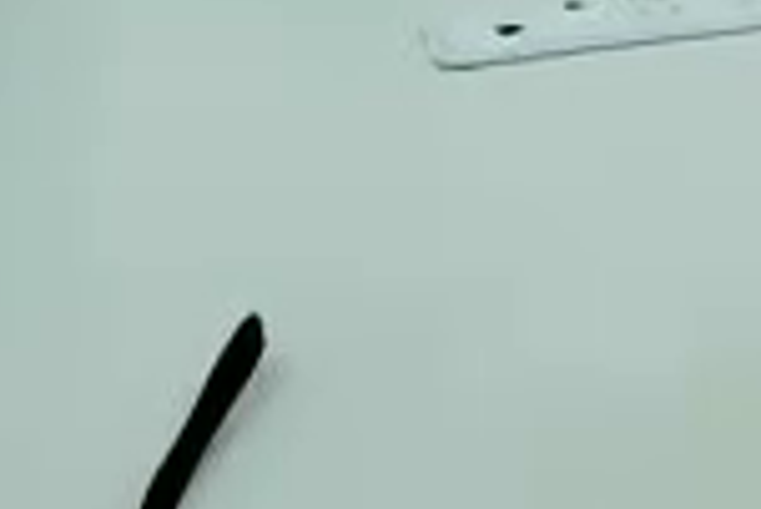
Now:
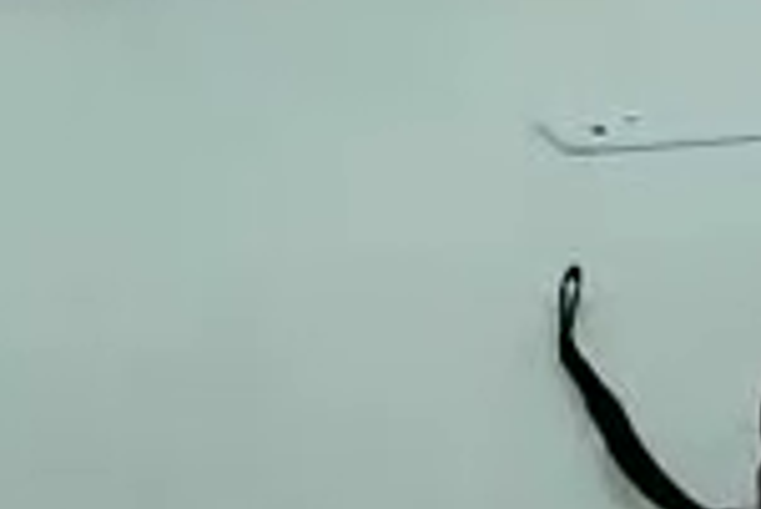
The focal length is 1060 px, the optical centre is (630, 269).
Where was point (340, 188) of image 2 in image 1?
[59, 165]
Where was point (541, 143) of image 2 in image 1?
[418, 57]
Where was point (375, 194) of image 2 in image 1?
[94, 171]
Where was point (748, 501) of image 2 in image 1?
out of view
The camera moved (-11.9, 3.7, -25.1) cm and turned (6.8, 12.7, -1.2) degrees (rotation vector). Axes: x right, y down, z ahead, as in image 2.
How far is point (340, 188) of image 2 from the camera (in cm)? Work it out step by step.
In image 1: (59, 165)
Lens distortion: too large to triangulate
Depth by eye: about 53.4 cm
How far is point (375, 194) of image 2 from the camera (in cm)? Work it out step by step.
In image 1: (94, 171)
Lens distortion: too large to triangulate
Depth by eye: about 53.1 cm
